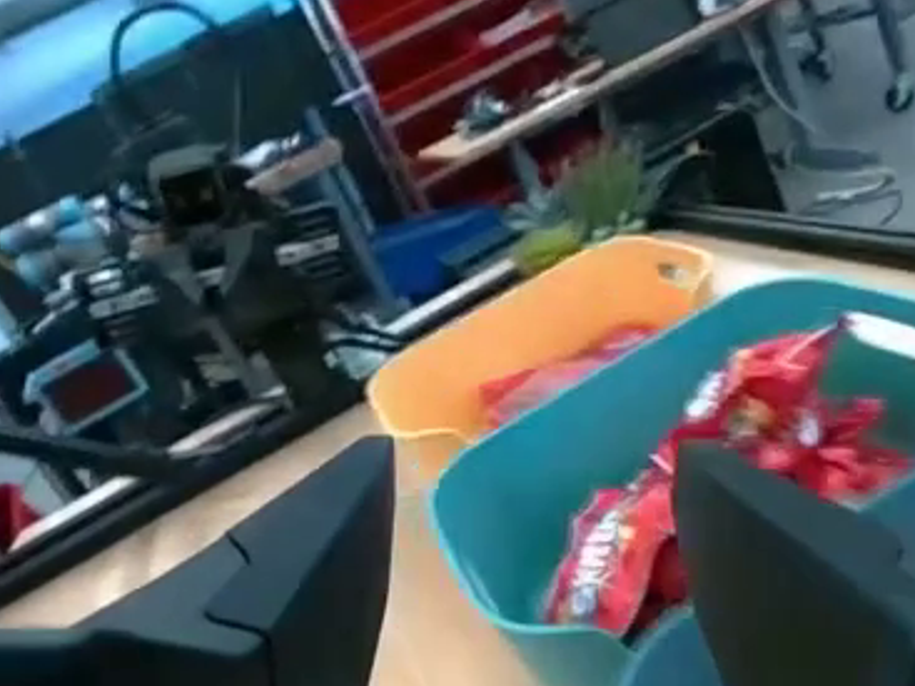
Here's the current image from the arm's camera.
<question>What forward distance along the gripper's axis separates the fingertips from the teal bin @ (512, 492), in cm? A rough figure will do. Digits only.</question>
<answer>23</answer>
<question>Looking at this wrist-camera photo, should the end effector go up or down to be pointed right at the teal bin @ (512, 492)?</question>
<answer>down</answer>
